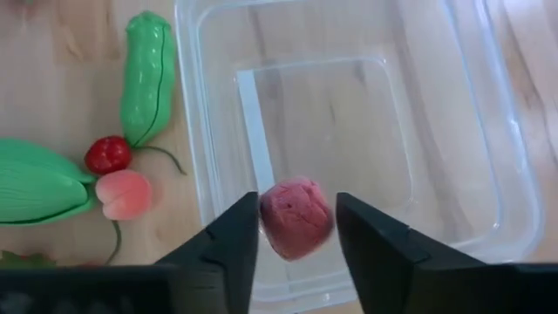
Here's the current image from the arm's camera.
Query: Along the tool's pointing axis, how far past the tip is the pink fruit at pixel column 123, row 187?
Result: 0.052m in the pointing direction.
Query: Tool tip moves 0.05m along its heading. Still short of the tupperware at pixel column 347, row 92 afterwards?
Result: Yes.
Query: In the wrist camera image, what side-to-side and up-down translation aligns the tool tip with the tupperware?
Result: 0.041m right and 0.027m up in the tool frame.
Query: Does the pink fruit at pixel column 123, row 187 sit on the left-hand side of the gripper in this picture?
Result: Yes.
